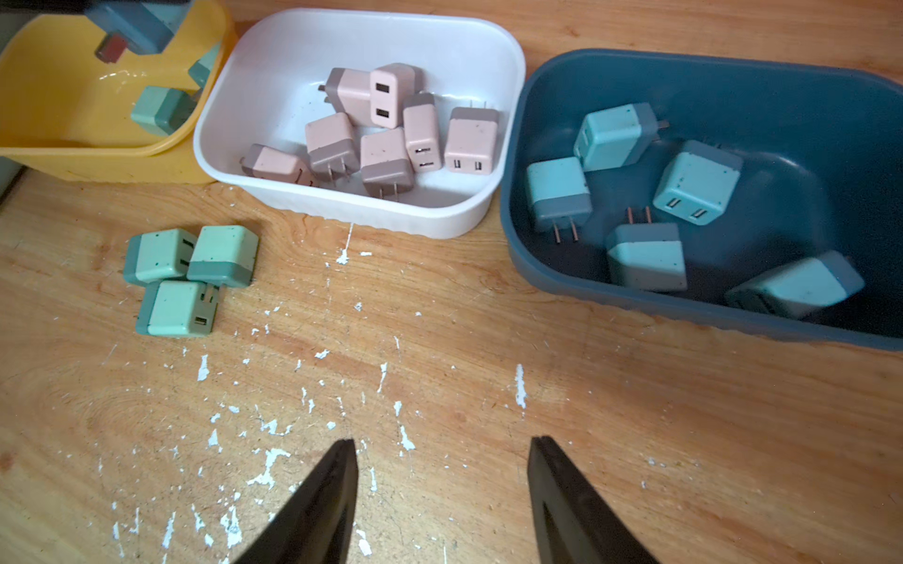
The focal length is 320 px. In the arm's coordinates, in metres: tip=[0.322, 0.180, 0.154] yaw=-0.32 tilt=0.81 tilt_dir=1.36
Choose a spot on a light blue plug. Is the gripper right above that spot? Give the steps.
Light blue plug: at (616, 136)
Spot straight below the gripper: (464, 421)
Offset right in the picture: about 0.114 m
Offset up in the picture: about 0.182 m
Picture right, in the arm's axes = (cos(yaw), sin(yaw)) = (cos(-0.32), sin(-0.32)) = (0.949, -0.315)
Picture up, in the arm's axes = (-sin(yaw), cos(yaw)) = (0.315, 0.949)
Move = offset right * picture right + offset up * picture up = 0.114 * (0.949, -0.315) + 0.182 * (0.315, 0.949) = (0.166, 0.137) m
New position = tip + move = (0.322, 0.180) + (0.166, 0.137) = (0.488, 0.317) m
Distance to move = sqrt(0.166^2 + 0.137^2) = 0.215 m
Lined up (within 0.02 m)? 0.215 >= 0.02, so no
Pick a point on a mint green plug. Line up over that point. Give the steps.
Mint green plug: at (164, 106)
Spot straight below the gripper: (464, 421)
Offset right in the picture: about -0.290 m
Offset up in the picture: about 0.264 m
Picture right, in the arm's axes = (cos(yaw), sin(yaw)) = (cos(-0.32), sin(-0.32)) = (0.949, -0.315)
Picture up, in the arm's axes = (-sin(yaw), cos(yaw)) = (0.315, 0.949)
Move = offset right * picture right + offset up * picture up = -0.290 * (0.949, -0.315) + 0.264 * (0.315, 0.949) = (-0.192, 0.342) m
New position = tip + move = (0.322, 0.180) + (-0.192, 0.342) = (0.130, 0.522) m
Distance to move = sqrt((-0.192)^2 + 0.342^2) = 0.392 m
Lined up before the move (within 0.02 m)? 0.392 >= 0.02, so no
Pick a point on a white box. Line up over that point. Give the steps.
White box: at (265, 100)
Spot straight below the gripper: (464, 421)
Offset right in the picture: about -0.183 m
Offset up in the picture: about 0.261 m
Picture right, in the arm's axes = (cos(yaw), sin(yaw)) = (cos(-0.32), sin(-0.32)) = (0.949, -0.315)
Picture up, in the arm's axes = (-sin(yaw), cos(yaw)) = (0.315, 0.949)
Move = offset right * picture right + offset up * picture up = -0.183 * (0.949, -0.315) + 0.261 * (0.315, 0.949) = (-0.091, 0.305) m
New position = tip + move = (0.322, 0.180) + (-0.091, 0.305) = (0.231, 0.485) m
Distance to move = sqrt((-0.091)^2 + 0.305^2) = 0.318 m
Lined up before the move (within 0.02 m)? 0.318 >= 0.02, so no
